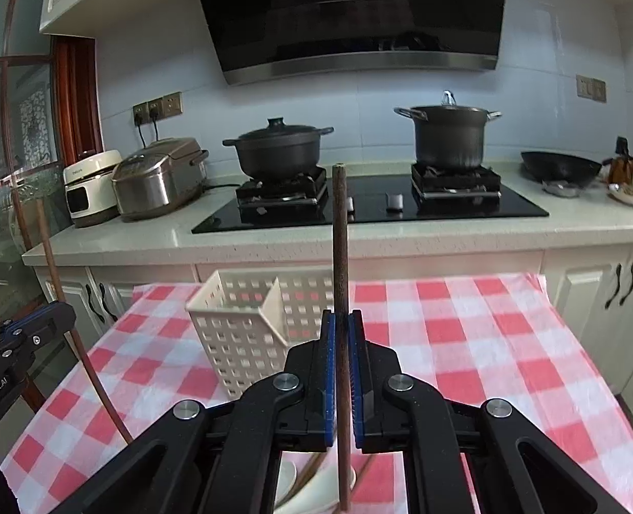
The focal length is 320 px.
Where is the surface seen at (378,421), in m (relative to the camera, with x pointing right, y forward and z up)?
(0.015, 0.071, -0.042)

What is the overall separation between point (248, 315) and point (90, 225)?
1008 millimetres

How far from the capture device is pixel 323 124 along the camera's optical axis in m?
1.043

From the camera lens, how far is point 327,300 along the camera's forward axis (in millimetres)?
360

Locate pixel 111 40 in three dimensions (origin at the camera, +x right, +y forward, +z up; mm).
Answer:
(-962, 954, 963)

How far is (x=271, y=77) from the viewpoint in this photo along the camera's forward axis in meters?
0.911

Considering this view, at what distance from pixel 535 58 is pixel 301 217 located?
106.3cm

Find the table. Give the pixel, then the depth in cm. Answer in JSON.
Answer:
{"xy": [464, 314], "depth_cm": 46.1}

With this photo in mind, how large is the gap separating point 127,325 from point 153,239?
236 millimetres

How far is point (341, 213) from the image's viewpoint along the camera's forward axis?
0.115 meters

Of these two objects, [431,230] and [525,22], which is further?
[525,22]

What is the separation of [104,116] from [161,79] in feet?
1.252

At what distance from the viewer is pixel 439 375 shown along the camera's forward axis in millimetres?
360

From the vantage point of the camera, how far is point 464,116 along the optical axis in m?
0.633

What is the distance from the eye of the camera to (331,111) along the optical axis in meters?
1.019

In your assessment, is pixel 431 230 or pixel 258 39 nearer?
pixel 431 230

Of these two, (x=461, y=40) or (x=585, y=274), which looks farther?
(x=461, y=40)

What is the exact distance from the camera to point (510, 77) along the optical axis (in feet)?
2.785
